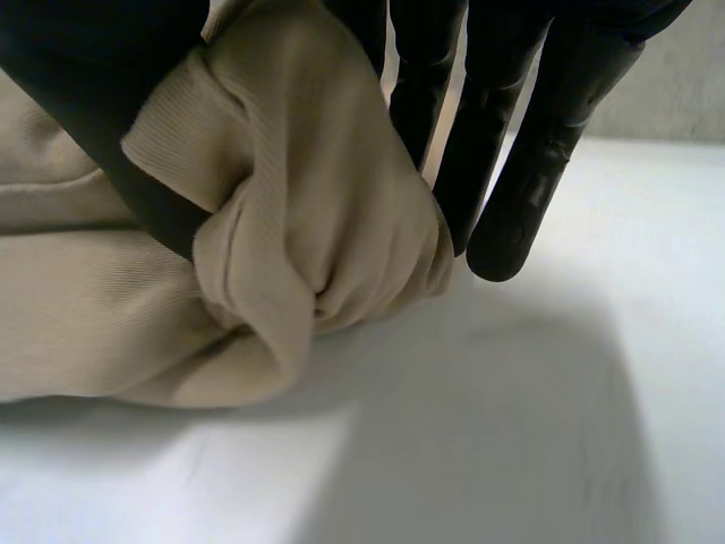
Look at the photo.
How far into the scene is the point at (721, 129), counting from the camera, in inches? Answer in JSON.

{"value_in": 20.0}

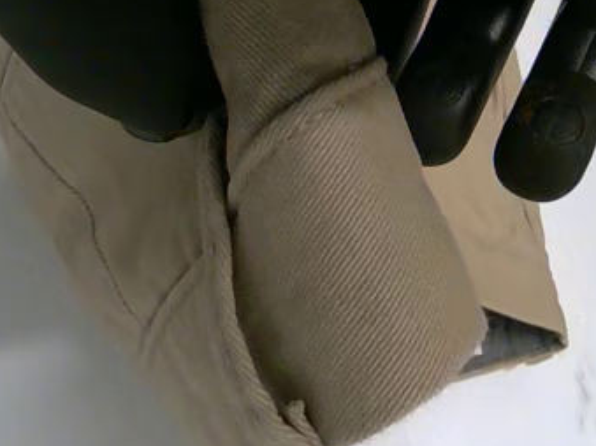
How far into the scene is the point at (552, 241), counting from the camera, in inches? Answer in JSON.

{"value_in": 16.4}

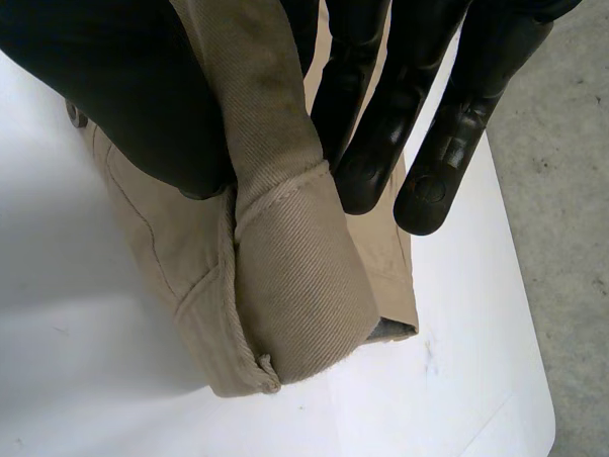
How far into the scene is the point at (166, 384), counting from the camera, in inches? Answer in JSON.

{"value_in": 8.2}

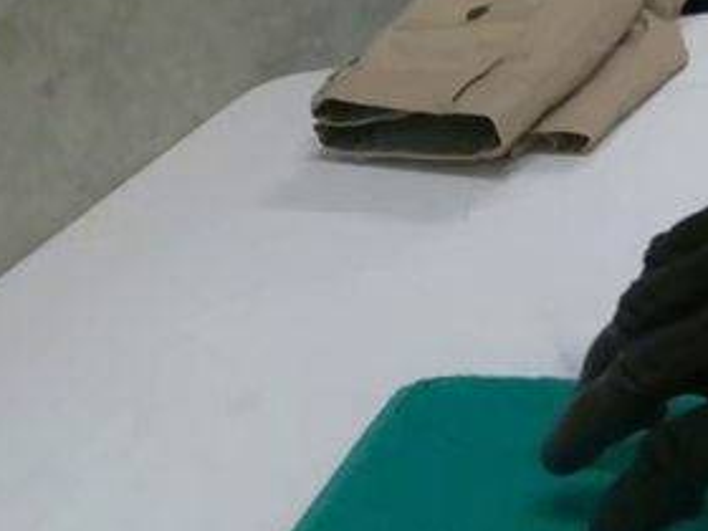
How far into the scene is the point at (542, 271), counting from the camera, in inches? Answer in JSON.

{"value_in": 19.8}

